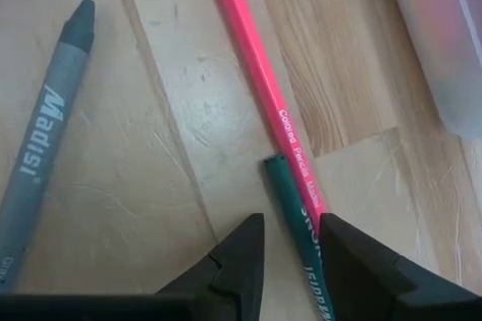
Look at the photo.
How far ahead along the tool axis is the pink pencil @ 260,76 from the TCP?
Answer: 2.1 centimetres
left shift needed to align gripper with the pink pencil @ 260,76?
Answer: yep
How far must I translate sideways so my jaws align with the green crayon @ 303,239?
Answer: 0.4 centimetres to the right
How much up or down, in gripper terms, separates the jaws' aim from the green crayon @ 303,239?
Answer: 0.7 centimetres down
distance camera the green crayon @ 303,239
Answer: 11.5 centimetres
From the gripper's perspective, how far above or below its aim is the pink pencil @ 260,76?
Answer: 4.6 centimetres up
